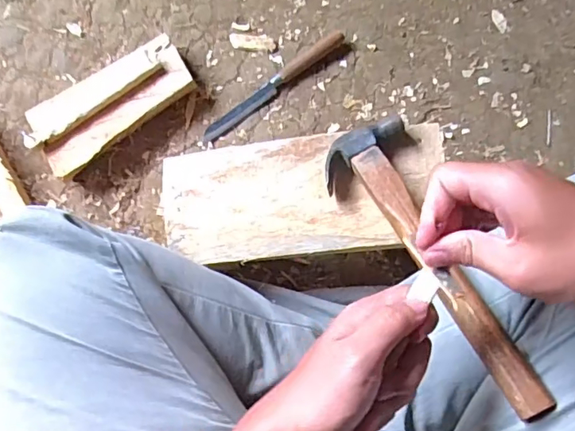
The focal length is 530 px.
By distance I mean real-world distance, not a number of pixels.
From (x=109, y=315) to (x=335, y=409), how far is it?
19.5 cm

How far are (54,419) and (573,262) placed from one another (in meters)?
0.342

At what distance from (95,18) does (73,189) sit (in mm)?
224

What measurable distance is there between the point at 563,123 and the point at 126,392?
1.898ft

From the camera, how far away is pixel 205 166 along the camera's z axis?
1.735ft

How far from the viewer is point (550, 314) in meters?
0.393

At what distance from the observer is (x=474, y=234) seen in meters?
0.320

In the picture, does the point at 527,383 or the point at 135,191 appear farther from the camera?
the point at 135,191

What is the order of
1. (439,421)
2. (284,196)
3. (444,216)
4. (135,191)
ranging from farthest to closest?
(135,191)
(284,196)
(439,421)
(444,216)

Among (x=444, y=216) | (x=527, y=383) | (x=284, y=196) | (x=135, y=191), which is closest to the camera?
(x=444, y=216)

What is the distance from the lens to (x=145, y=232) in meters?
0.640

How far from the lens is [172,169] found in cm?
53.5

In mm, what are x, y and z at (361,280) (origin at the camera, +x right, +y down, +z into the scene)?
(87, 77, 632)

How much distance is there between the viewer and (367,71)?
0.669 meters

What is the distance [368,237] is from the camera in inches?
19.78

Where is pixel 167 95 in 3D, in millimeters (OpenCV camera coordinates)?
(-143, -143, 630)

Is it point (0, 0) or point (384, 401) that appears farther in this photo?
point (0, 0)

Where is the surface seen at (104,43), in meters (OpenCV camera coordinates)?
(-0.234, -0.221, 0.678)

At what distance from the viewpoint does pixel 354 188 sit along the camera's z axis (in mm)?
508

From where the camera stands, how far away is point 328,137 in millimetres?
529

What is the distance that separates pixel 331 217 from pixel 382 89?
0.773 feet

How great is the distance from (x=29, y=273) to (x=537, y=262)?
34.8 centimetres

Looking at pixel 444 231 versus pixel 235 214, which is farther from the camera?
pixel 235 214
